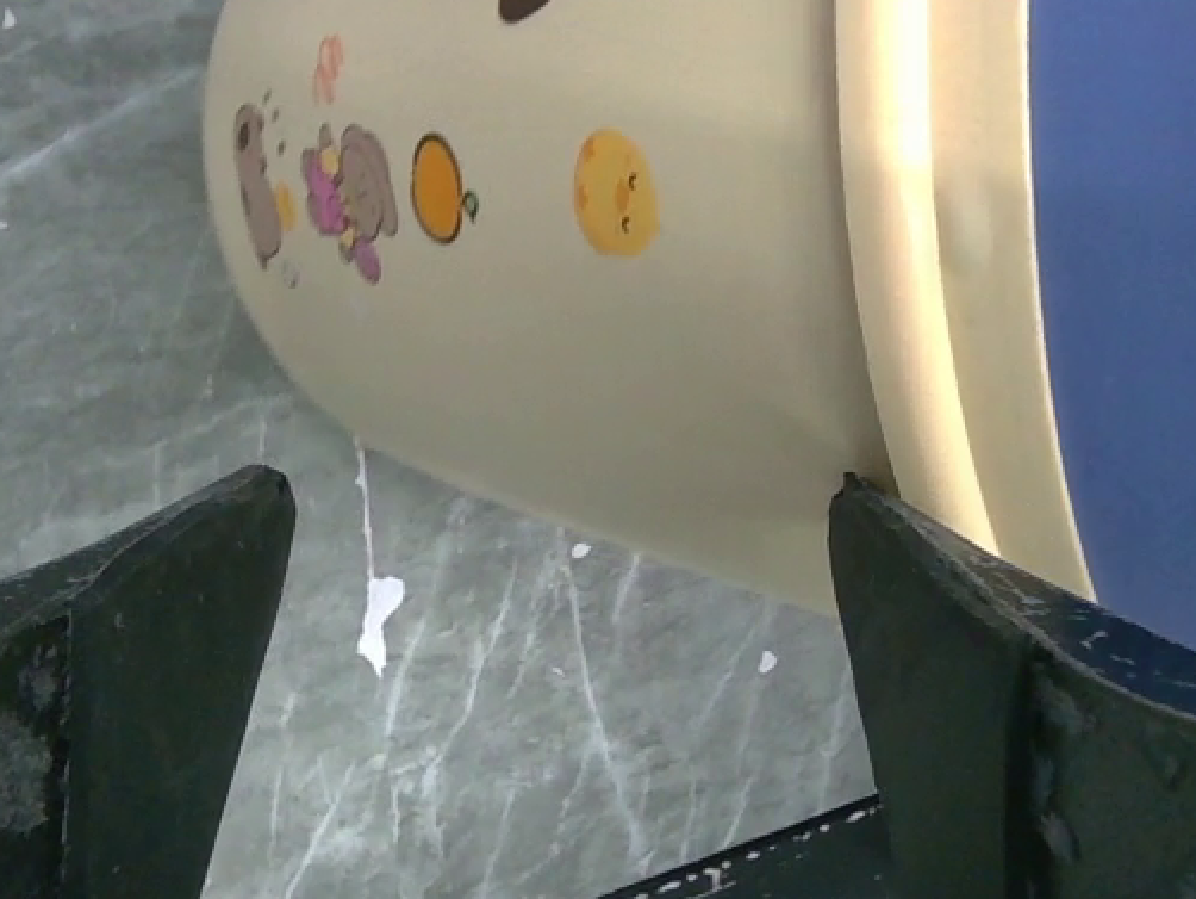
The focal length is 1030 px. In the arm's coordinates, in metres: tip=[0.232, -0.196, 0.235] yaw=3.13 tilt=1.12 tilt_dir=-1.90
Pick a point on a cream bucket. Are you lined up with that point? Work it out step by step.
Cream bucket: at (644, 270)
Spot straight below the gripper: (209, 502)
Error right in the picture ~ 0.004 m
Error up in the picture ~ 0.030 m
Picture right, in the arm's axes = (cos(yaw), sin(yaw)) = (cos(3.13), sin(3.13)) = (-1.000, 0.012)
Picture up, in the arm's axes = (-sin(yaw), cos(yaw)) = (-0.012, -1.000)
Move = error right * picture right + error up * picture up = 0.004 * (-1.000, 0.012) + 0.030 * (-0.012, -1.000) = (-0.004, -0.030) m
New position = tip + move = (0.232, -0.196) + (-0.004, -0.030) = (0.228, -0.226) m
Distance to move = sqrt((-0.004)**2 + (-0.030)**2) = 0.030 m
Lined up (within 0.02 m)? 0.030 >= 0.02, so no
